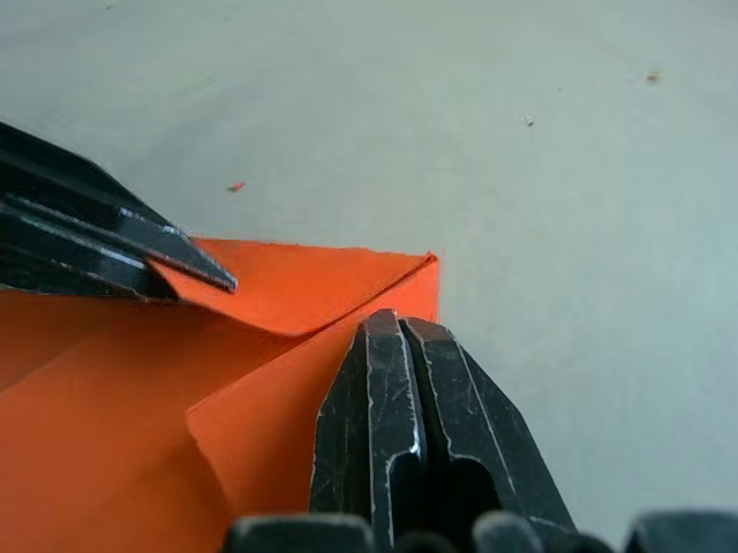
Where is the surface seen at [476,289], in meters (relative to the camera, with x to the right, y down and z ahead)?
(0.027, 0.004, 0.115)

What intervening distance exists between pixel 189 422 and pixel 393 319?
4.6 centimetres

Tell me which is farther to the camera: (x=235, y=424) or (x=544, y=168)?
(x=544, y=168)

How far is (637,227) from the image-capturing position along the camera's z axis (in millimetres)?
123

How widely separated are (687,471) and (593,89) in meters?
0.12

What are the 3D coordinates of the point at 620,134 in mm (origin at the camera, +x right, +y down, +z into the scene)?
(79, -44, 141)

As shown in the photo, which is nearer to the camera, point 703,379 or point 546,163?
point 703,379

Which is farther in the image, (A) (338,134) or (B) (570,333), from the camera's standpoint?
(A) (338,134)

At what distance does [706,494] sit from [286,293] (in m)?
0.10

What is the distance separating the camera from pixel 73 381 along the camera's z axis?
0.10 meters

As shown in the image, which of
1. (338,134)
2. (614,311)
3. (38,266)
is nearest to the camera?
(38,266)

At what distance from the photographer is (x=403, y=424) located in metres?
0.06

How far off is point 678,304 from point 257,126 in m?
0.13

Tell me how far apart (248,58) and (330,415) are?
0.497ft

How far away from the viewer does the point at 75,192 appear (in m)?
0.09

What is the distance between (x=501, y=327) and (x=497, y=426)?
4.9cm

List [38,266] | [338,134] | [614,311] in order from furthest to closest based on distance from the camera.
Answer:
1. [338,134]
2. [614,311]
3. [38,266]

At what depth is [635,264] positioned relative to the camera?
11.7 centimetres

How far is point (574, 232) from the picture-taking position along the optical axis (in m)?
0.12

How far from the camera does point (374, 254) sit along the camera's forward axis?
4.70 inches

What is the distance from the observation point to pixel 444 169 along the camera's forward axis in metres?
0.14

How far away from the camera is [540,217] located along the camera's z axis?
126mm

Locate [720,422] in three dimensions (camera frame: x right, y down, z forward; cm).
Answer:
(7.5, 3.2, 9.5)
